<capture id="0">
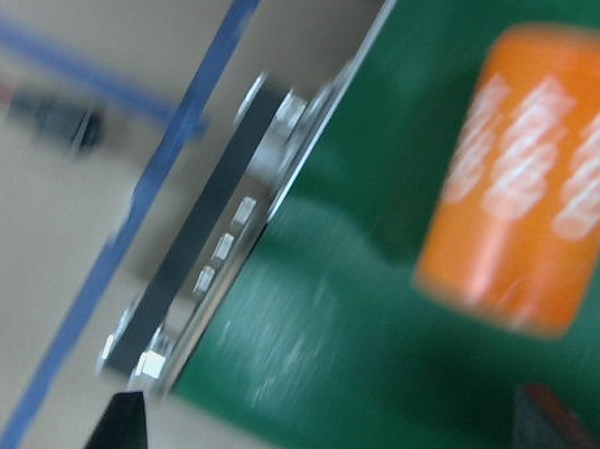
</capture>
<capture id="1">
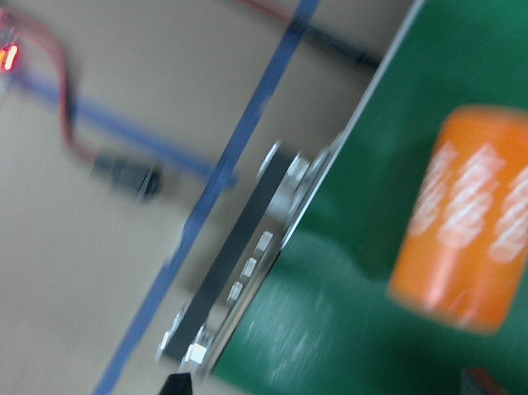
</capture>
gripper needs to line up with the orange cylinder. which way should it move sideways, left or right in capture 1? Right.
